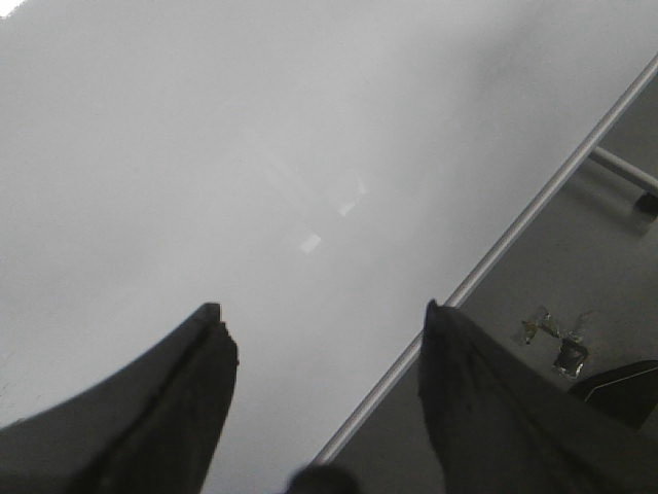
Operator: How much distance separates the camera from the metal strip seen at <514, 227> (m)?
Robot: 0.466 m
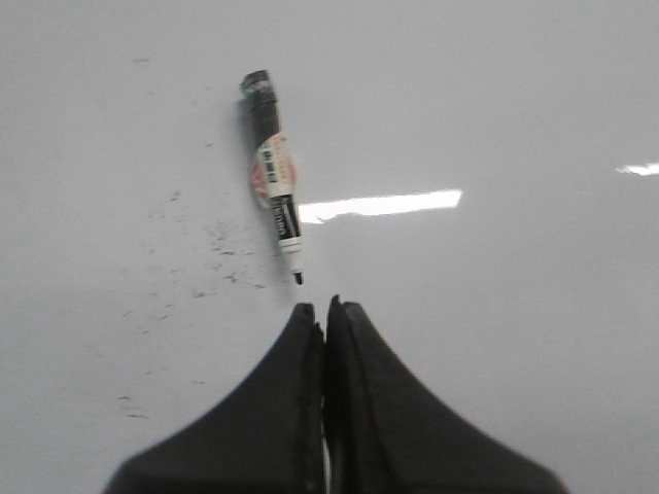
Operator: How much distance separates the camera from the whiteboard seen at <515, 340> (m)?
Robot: 0.357 m
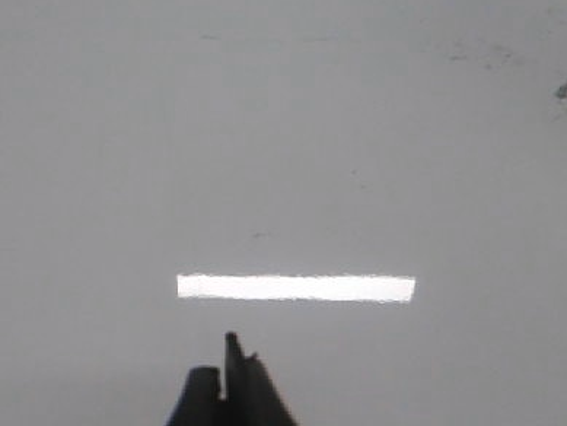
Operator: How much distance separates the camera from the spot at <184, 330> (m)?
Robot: 0.331 m
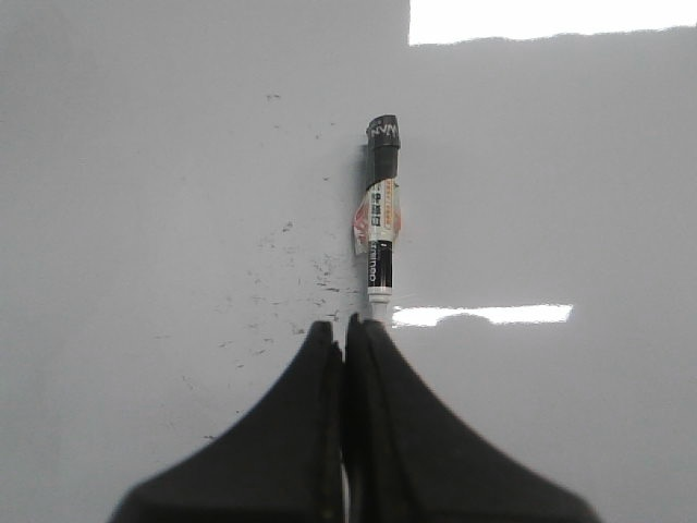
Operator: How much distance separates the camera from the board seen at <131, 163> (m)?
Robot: 0.358 m
